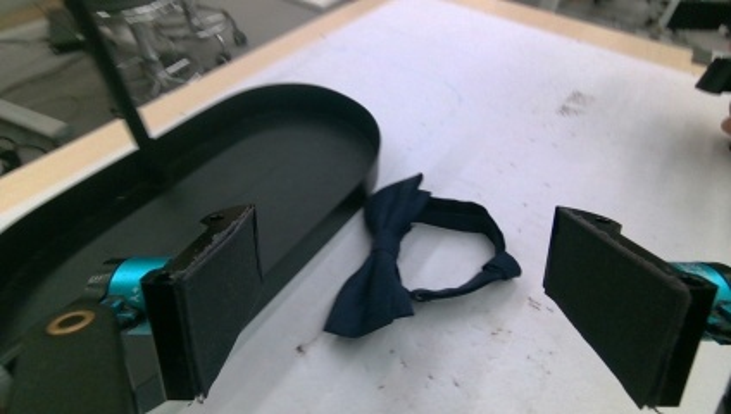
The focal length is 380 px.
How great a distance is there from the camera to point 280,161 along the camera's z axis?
31.5cm

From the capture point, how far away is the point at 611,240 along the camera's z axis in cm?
7.8

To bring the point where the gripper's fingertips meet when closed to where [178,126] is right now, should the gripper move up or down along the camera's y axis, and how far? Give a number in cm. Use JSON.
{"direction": "up", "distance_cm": 7.1}

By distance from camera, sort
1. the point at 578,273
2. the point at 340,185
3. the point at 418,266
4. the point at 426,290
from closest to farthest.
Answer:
the point at 578,273 < the point at 426,290 < the point at 418,266 < the point at 340,185

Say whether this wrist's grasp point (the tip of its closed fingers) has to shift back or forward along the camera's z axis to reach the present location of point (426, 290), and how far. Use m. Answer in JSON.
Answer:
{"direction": "forward", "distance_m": 0.117}

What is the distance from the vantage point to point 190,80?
1439 mm

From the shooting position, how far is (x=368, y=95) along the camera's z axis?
0.379 meters

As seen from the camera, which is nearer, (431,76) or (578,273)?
(578,273)

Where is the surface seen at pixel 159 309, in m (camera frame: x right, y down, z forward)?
(-0.036, 0.018, 0.064)

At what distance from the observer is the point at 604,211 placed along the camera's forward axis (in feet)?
0.934

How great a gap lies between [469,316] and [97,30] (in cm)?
26.8

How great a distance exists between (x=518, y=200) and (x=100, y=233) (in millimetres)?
309

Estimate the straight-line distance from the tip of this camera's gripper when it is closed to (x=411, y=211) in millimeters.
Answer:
143

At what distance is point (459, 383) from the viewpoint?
0.204 meters

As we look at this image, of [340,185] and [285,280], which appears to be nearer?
[285,280]

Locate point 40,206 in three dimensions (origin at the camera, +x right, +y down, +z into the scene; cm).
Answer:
(-20.9, -0.1, 23.8)

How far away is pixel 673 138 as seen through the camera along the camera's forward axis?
0.342 m

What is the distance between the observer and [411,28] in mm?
478

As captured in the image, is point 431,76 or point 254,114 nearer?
point 254,114

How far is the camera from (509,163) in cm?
31.8

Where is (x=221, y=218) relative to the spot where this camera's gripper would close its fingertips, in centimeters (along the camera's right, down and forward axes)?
(-4.4, -0.5, -2.3)

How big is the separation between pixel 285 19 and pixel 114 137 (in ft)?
6.182

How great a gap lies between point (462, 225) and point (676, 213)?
6.71 inches

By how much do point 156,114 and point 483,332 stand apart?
0.372 m

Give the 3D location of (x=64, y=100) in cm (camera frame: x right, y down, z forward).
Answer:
(-119.3, -42.1, 146.9)

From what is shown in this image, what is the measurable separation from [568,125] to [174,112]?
1.292ft

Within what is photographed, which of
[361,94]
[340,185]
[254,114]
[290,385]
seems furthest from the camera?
[361,94]
